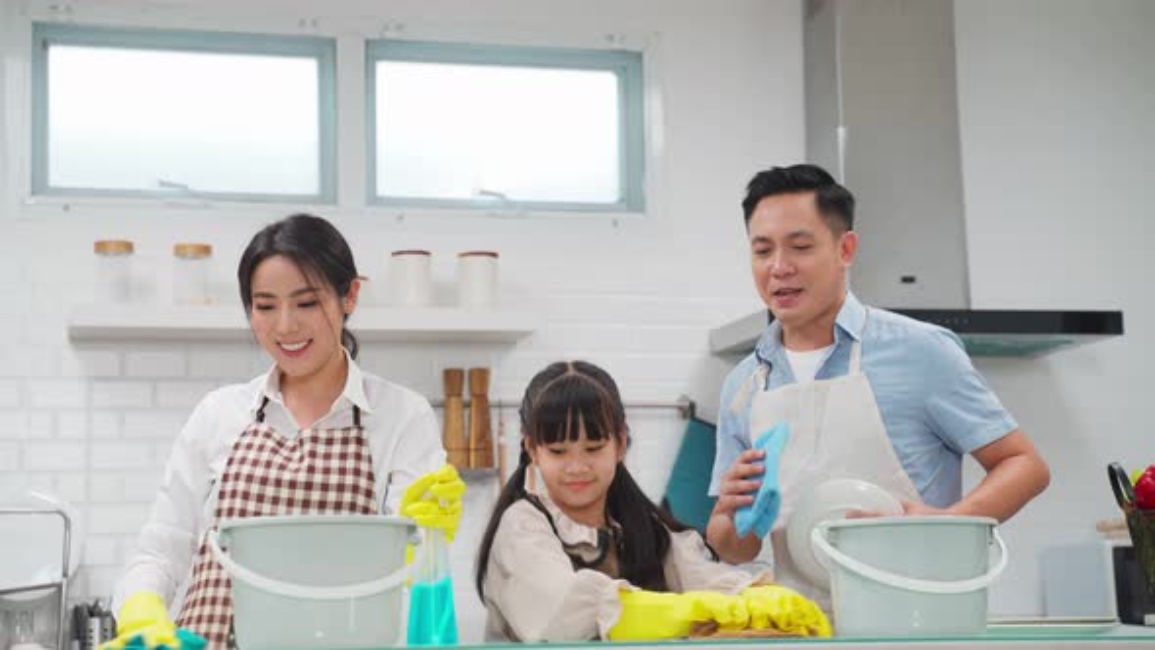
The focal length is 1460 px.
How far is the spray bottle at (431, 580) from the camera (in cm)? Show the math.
Endpoints: (432, 528), (431, 646)
True size ≈ 13.7 cm
Size in pixels = sqrt((432 - 431)^2 + (646 - 528)^2) = 118 px
Depth = focal length * true size / size in pixels = 1460 * 13.7 / 118 = 169.5 cm
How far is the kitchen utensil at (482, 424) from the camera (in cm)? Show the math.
Endpoints: (480, 367), (481, 469)
True size ≈ 29.8 cm
Size in pixels = sqrt((481 - 480)^2 + (469 - 367)^2) = 102 px
Depth = focal length * true size / size in pixels = 1460 * 29.8 / 102 = 426.5 cm
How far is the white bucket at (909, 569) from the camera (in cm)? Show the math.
Endpoints: (813, 552), (1008, 552)
True size ≈ 21.7 cm
Size in pixels = 1008 - 813 = 195 px
Depth = focal length * true size / size in pixels = 1460 * 21.7 / 195 = 162.5 cm
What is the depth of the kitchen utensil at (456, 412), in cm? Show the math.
Endpoints: (453, 367), (457, 469)
True size ≈ 29.5 cm
Size in pixels = sqrt((457 - 453)^2 + (469 - 367)^2) = 102 px
Depth = focal length * true size / size in pixels = 1460 * 29.5 / 102 = 422.3 cm
